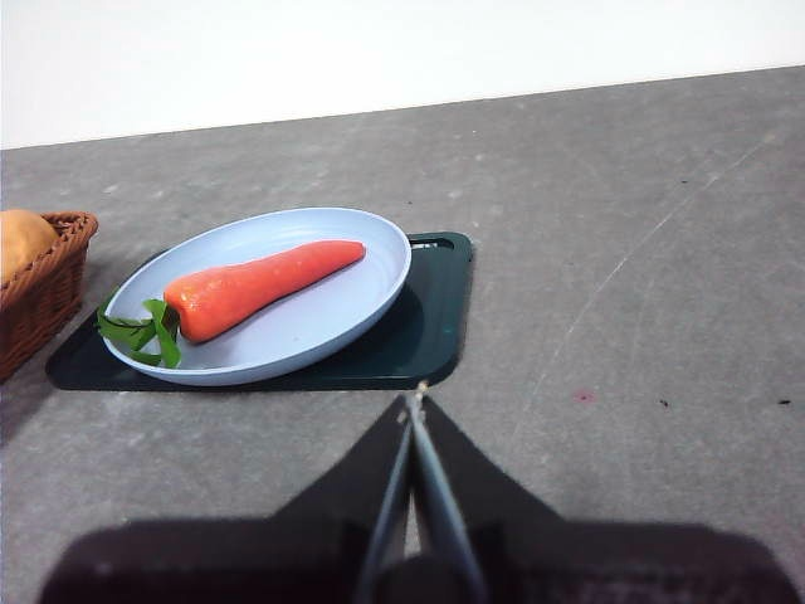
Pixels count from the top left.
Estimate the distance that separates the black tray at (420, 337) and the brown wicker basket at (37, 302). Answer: Approx. 25.4 cm.
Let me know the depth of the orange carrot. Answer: Approx. 33.9 cm.
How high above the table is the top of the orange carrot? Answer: Approx. 4.7 cm.
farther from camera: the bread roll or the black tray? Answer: The bread roll.
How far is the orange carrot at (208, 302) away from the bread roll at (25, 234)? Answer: Approx. 15.6 cm.
